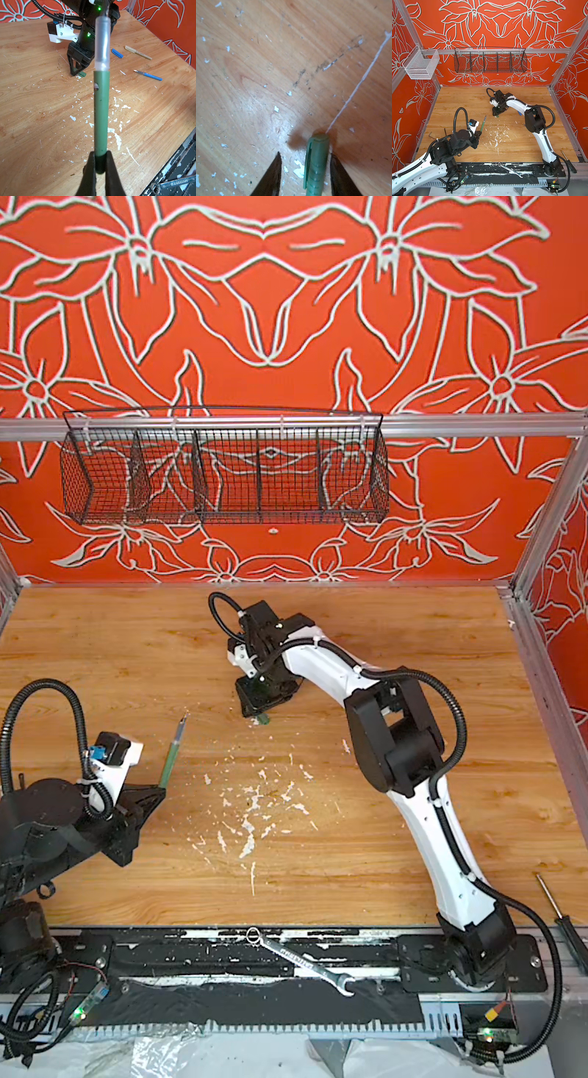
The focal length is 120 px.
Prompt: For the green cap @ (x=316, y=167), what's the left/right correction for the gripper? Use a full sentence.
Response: Measured sideways from the fingers, the position of the green cap @ (x=316, y=167) is 0.9 cm to the right.

